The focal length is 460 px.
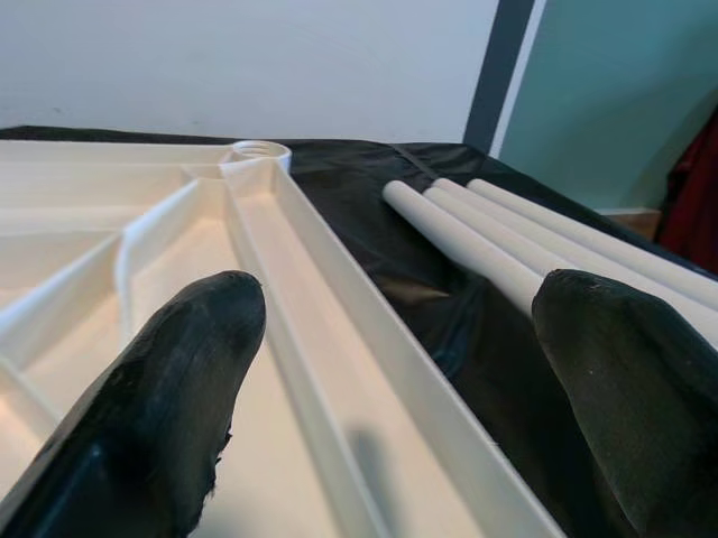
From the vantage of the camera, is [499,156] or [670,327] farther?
[499,156]

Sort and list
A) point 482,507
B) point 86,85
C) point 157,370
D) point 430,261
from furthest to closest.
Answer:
point 86,85 > point 430,261 > point 482,507 > point 157,370

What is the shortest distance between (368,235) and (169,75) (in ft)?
1.135

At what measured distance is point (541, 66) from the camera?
2.488 ft

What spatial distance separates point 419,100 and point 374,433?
1.941ft

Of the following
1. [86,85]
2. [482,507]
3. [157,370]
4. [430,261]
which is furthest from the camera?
[86,85]

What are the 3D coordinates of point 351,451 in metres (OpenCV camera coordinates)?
(-0.004, 0.067, 0.163)

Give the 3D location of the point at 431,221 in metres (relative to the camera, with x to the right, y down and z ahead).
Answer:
(0.053, -0.035, 0.348)

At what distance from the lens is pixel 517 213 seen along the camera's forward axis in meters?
0.402

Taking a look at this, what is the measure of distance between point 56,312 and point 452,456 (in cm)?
18.0

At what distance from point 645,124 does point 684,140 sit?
142 millimetres

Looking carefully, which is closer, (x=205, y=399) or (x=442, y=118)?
(x=205, y=399)

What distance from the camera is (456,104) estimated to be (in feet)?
2.315

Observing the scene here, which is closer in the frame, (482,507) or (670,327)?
(670,327)

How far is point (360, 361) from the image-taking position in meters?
0.210

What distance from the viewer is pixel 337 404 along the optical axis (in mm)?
184

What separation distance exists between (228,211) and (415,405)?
0.196 m

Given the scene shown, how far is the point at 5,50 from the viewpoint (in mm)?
450

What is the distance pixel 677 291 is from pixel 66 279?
355 millimetres

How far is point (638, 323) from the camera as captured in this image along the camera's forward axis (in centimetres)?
6.9

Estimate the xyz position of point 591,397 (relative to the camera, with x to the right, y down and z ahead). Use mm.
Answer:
(41, 24, 81)

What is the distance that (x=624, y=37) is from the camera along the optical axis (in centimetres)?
79.0

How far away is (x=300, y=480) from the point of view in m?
0.151
